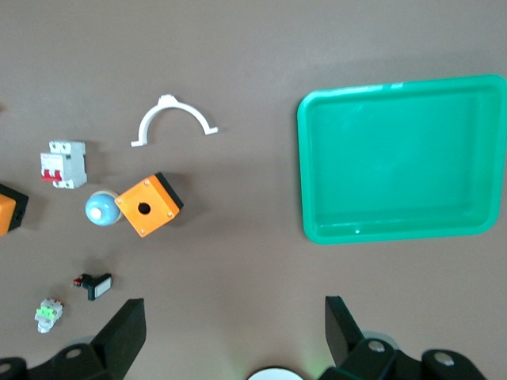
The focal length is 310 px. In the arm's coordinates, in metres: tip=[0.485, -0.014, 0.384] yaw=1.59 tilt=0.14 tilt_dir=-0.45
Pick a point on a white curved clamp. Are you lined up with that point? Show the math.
White curved clamp: at (168, 100)
Spot straight below the gripper: (261, 171)
Offset right in the picture ≈ -0.152 m
Offset up in the picture ≈ 0.123 m
Picture right, in the arm's axes = (cos(yaw), sin(yaw)) = (cos(1.59), sin(1.59)) = (-0.019, 1.000)
Picture up, in the arm's axes = (-sin(yaw), cos(yaw)) = (-1.000, -0.019)
Move = offset right · picture right + offset up · picture up = -0.152 · (-0.019, 1.000) + 0.123 · (-1.000, -0.019) = (-0.120, -0.154) m
Target = tip + move = (0.485, -0.014) + (-0.120, -0.154) = (0.365, -0.168) m
Distance to move = √((-0.120)² + (-0.154)²) = 0.195 m
Lined up (within 0.02 m)? 0.195 ≥ 0.02, so no
